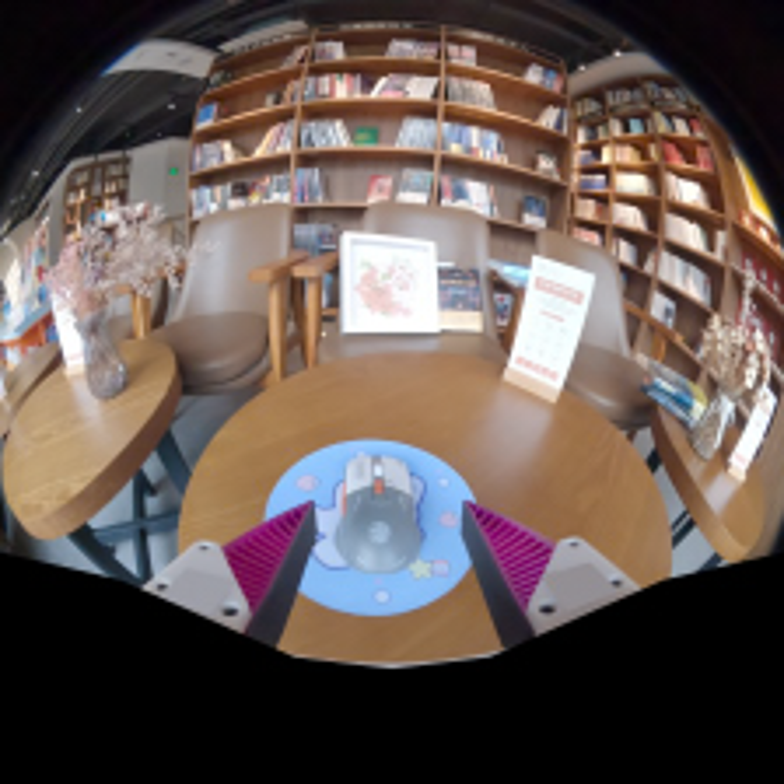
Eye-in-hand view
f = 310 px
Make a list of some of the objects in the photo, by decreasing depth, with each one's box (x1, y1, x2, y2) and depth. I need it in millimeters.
1. book: [368, 175, 392, 203], 1709 mm
2. book: [522, 196, 546, 228], 1587 mm
3. book: [396, 168, 434, 203], 1516 mm
4. book: [354, 126, 378, 147], 1449 mm
5. brown leather chair: [294, 203, 508, 368], 945 mm
6. book: [438, 266, 483, 332], 924 mm
7. brown leather chair: [150, 203, 308, 396], 867 mm
8. white picture frame: [340, 231, 441, 332], 844 mm
9. brown leather chair: [536, 228, 654, 430], 798 mm
10. white sign card: [504, 256, 595, 402], 402 mm
11. round blue mat: [266, 441, 476, 616], 295 mm
12. gray computer mouse: [336, 455, 424, 574], 213 mm

